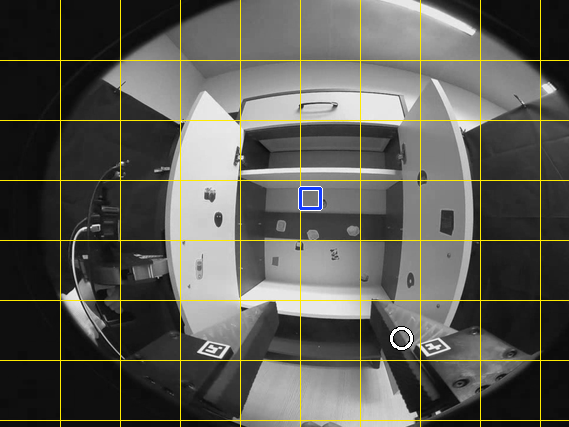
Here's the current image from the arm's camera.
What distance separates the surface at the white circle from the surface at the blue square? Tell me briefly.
Best guess: 61.4cm.
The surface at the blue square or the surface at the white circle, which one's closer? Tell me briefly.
The surface at the white circle is nearer.
